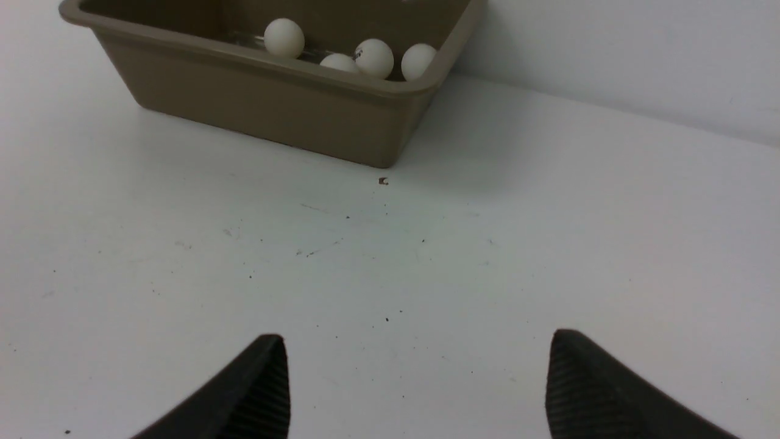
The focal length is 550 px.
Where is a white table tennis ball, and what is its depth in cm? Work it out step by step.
Position in the image: (283, 37)
Endpoints: (264, 34), (304, 40)
Apparent size = √((304 - 264)² + (40 - 34)²) = 40 px
True size ≈ 3.9 cm
Depth = focal length × true size / apparent size = 550 × 3.9 / 40 = 53.6 cm
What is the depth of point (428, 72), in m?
0.396
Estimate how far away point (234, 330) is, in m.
0.334
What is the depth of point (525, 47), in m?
0.561
